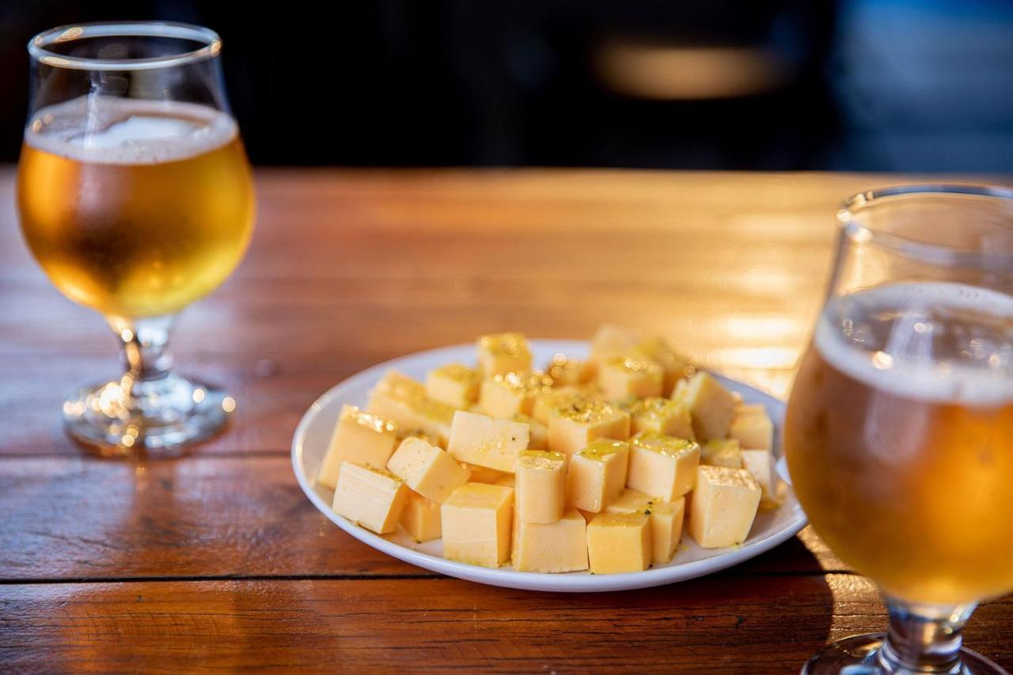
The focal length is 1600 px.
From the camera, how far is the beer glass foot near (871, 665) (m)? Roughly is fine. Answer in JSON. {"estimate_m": 0.53}
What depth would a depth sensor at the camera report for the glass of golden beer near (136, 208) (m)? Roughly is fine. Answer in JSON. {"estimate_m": 0.67}
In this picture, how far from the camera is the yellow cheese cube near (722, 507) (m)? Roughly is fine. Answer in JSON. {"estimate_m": 0.58}
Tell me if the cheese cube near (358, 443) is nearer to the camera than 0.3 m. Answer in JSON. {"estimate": false}
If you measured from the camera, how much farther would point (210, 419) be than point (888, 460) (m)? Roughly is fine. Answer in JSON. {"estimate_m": 0.23}
